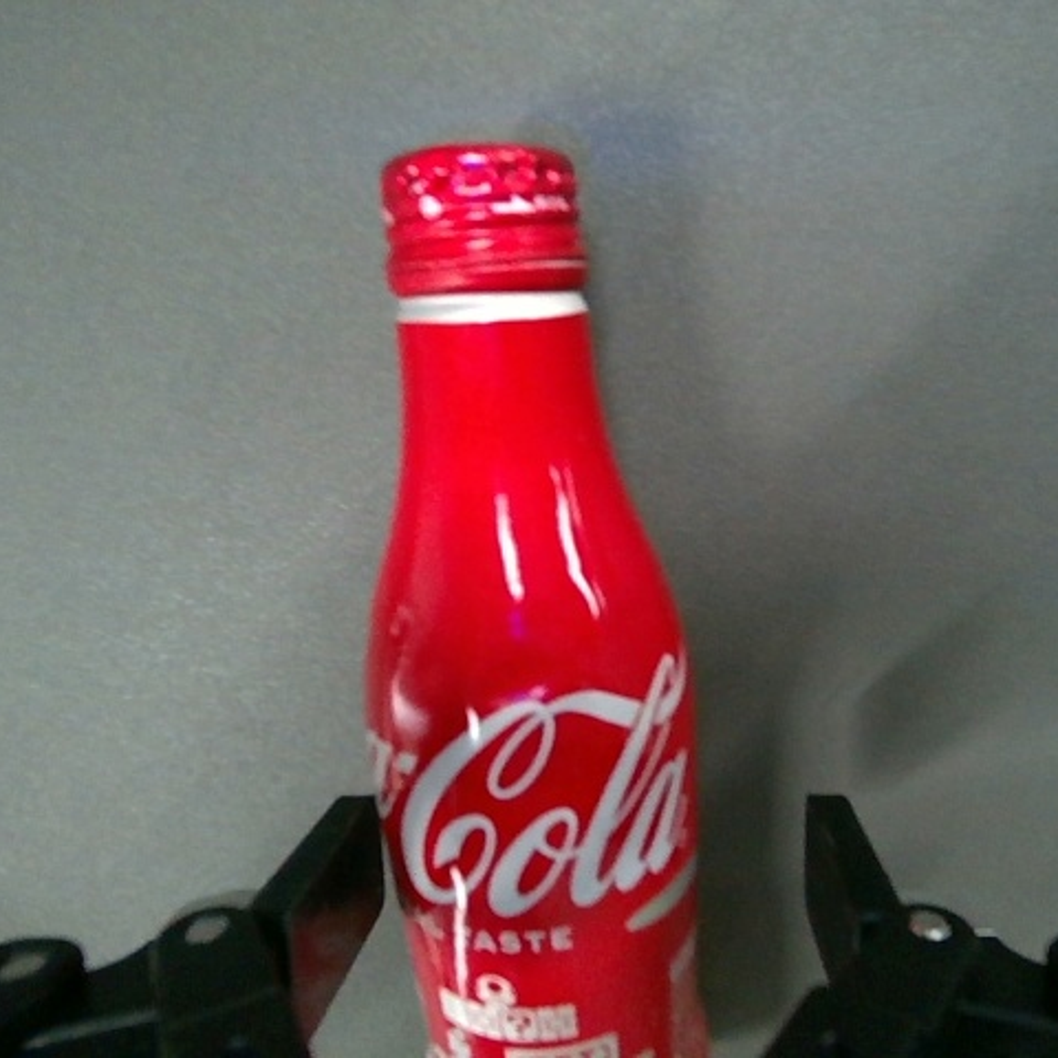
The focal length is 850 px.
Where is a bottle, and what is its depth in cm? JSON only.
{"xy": [530, 699], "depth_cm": 11.3}
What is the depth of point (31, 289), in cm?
14.7
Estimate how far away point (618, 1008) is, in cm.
12.7
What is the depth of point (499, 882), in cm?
11.8
